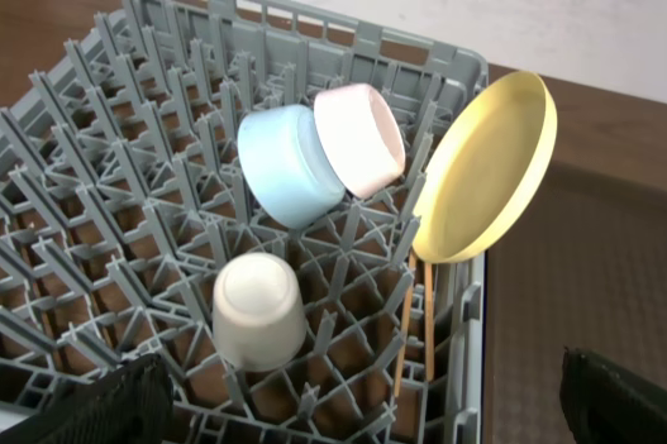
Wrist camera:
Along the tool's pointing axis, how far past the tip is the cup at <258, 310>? Approximately 154 millimetres.
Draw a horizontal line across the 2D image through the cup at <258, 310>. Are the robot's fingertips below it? Yes.
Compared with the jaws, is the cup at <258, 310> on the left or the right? I'm going with left.
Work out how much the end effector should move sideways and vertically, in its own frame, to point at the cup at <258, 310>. Move the gripper 68 millimetres left and 101 millimetres down.
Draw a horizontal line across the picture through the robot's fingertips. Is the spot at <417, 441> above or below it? In the picture, the spot at <417, 441> is below the robot's fingertips.
